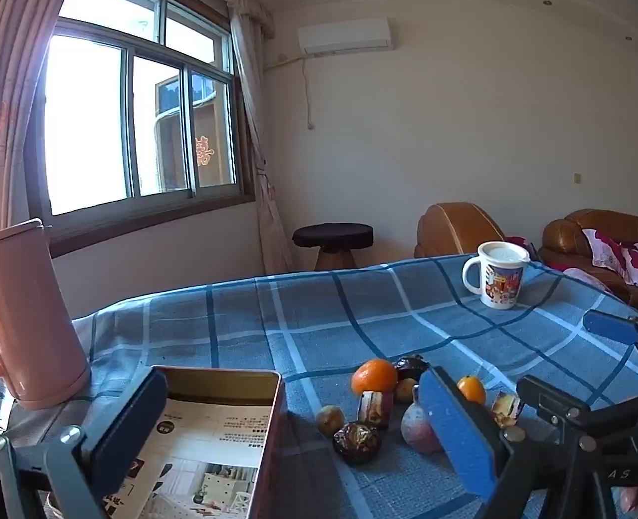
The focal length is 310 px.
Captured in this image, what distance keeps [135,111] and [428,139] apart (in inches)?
83.65

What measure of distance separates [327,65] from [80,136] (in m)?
2.08

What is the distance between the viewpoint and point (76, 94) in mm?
878

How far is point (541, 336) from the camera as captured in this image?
1.200 feet

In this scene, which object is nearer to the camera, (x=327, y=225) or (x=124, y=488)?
(x=124, y=488)

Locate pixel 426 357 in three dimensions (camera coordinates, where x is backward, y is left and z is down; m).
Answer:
(-0.355, -0.138, 0.120)

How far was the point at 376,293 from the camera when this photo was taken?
0.50m

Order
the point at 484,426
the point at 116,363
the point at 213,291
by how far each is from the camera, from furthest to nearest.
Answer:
the point at 213,291 > the point at 116,363 > the point at 484,426

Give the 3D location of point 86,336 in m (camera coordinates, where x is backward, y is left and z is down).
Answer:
(-0.378, 0.375, 0.119)

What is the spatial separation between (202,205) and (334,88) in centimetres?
153.9

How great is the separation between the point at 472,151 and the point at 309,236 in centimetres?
154.4

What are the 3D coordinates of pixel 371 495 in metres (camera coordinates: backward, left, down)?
(-0.175, -0.044, 0.173)

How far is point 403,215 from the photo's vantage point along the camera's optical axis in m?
2.49

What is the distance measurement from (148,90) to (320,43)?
5.068ft

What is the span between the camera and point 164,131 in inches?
60.40

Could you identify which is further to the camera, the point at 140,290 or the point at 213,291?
the point at 140,290

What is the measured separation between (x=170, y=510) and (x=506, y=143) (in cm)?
285.4

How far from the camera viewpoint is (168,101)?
1.53m

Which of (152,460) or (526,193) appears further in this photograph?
(526,193)

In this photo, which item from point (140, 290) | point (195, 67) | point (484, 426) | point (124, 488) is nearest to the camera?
point (484, 426)

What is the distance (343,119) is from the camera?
2.40 m

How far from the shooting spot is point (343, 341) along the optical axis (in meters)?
0.41

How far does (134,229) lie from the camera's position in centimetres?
122.9
